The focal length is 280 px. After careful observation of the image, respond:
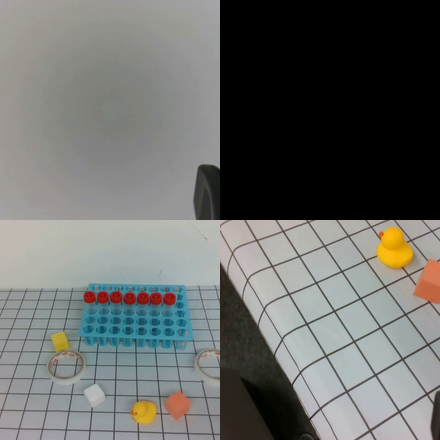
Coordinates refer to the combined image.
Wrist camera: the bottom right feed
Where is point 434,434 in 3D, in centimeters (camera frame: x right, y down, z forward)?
(4.2, 4.2, 11.0)

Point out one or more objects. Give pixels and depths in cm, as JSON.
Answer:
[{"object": "yellow duck", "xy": [395, 250], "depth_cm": 37.8}, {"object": "orange cube", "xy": [434, 280], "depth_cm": 34.8}]

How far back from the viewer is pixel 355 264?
396 mm

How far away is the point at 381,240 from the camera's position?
0.380 meters

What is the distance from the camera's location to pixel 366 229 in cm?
42.0

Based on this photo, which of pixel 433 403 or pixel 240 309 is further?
pixel 240 309

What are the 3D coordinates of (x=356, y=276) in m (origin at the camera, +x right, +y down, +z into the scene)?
(0.037, -0.075, 0.388)

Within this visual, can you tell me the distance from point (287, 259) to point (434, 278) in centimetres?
19.8

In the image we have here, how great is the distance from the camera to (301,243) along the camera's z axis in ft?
1.325

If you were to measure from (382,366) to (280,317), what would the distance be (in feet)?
0.470

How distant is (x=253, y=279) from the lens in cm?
38.3

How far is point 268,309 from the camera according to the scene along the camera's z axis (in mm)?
369

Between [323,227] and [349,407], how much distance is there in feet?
0.857

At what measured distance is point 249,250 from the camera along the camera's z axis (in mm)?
396

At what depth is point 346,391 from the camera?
0.325 meters

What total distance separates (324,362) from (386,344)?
8.2cm
